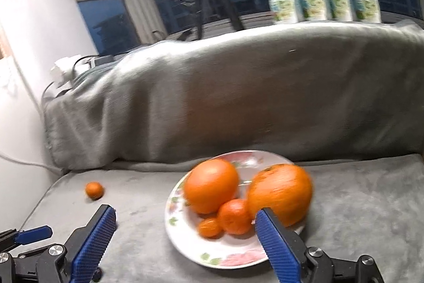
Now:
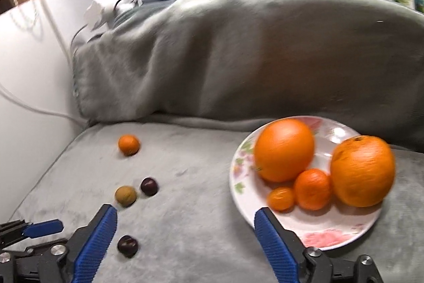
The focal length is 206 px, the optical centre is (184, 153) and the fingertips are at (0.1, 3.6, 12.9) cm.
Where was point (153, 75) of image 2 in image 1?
[107, 130]
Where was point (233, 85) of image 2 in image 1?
[170, 133]
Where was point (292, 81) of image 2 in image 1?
[218, 124]
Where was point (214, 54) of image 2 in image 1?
[152, 108]
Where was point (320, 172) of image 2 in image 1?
[240, 201]
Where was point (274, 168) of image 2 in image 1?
[199, 203]
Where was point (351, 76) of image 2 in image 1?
[273, 108]
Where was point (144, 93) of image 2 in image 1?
[103, 145]
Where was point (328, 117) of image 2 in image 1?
[259, 149]
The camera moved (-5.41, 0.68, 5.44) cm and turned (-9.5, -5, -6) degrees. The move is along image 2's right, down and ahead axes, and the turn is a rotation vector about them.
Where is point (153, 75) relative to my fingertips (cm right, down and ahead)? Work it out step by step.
Match in image 1: (107, 130)
Lens distortion: too large to triangulate
Estimated depth ≈ 30.6 cm
Right of the camera ≈ -4.8 cm
Down from the camera ≈ -12.3 cm
Offset = (right, down, depth) − fingertips = (-4.8, -12.3, 30.6) − (0.1, 3.6, 12.9) = (-4.9, -15.9, 17.7) cm
Would the fingertips close on that exact spot? no
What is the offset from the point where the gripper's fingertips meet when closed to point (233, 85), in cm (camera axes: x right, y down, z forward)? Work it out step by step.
Match in image 1: (170, 133)
Lens distortion: too large to triangulate
Estimated depth ≈ 26.7 cm
Right of the camera ≈ 6.8 cm
Down from the camera ≈ -9.4 cm
Offset = (right, down, depth) − fingertips = (6.8, -9.4, 26.7) − (0.1, 3.6, 12.9) = (6.7, -13.0, 13.8) cm
Would the fingertips close on that exact spot? no
